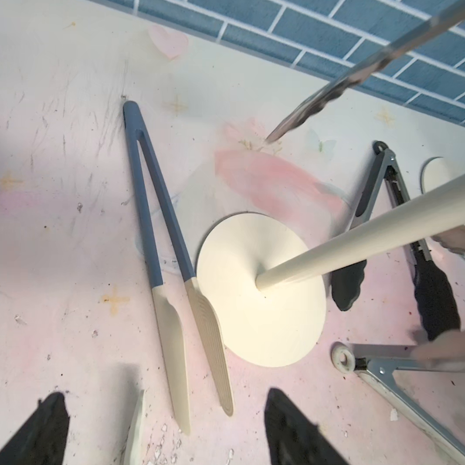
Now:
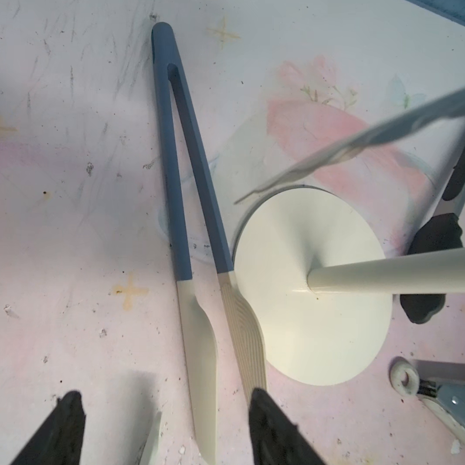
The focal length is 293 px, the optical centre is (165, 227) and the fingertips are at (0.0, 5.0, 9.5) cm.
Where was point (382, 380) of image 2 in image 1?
[325, 361]
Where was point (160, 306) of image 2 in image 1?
[139, 310]
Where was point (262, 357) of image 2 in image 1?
[221, 344]
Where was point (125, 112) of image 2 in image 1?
[105, 165]
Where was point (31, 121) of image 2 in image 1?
[33, 175]
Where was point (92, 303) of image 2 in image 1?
[85, 310]
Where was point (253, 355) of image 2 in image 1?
[214, 343]
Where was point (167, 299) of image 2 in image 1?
[145, 304]
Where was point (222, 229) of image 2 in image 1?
[184, 245]
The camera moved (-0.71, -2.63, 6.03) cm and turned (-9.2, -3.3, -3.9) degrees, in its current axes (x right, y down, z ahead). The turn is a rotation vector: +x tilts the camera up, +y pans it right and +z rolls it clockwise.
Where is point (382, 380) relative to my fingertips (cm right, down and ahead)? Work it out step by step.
In image 1: (325, 361)
Lens distortion: small
Without the rotation = (325, 361) rotated by (9.2, 3.3, 3.9) degrees = (329, 321)
Disparity in y = 321 - 380 = -59 px
Pixels from centre = 321 - 227 = 94 px
Depth = (focal length * move down - pixels from centre * move ahead) / disparity = (293 * (-2.63) - 94 * 6.03) / (-59) = (-770.59 - 566.82) / (-59) = -1337.41 / (-59) = 22.7 cm
Right of the camera: about 16.9 cm
Down from the camera: about 11.1 cm
From the fingertips = (right, down, depth) - fingertips = (16.9, 11.1, 22.7) - (0.0, 5.0, 9.5) = (16.9, 6.1, 13.2) cm
Would the fingertips close on that exact spot? no
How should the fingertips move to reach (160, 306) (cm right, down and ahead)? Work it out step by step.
In image 1: (139, 310)
Lens distortion: small
Without the rotation = (139, 310) rotated by (9.2, 3.3, 3.9) degrees = (153, 259)
Disparity in y = 259 - 306 = -47 px
Pixels from centre = 259 - 227 = 32 px
Depth = (focal length * move down - pixels from centre * move ahead) / disparity = (293 * (-2.63) - 32 * 6.03) / (-47) = (-770.59 - 192.96) / (-47) = -963.55 / (-47) = 20.5 cm
Right of the camera: about -0.3 cm
Down from the camera: about 5.1 cm
From the fingertips = (right, down, depth) - fingertips = (-0.3, 5.1, 20.5) - (0.0, 5.0, 9.5) = (-0.3, 0.1, 11.0) cm
Would the fingertips close on that exact spot? no
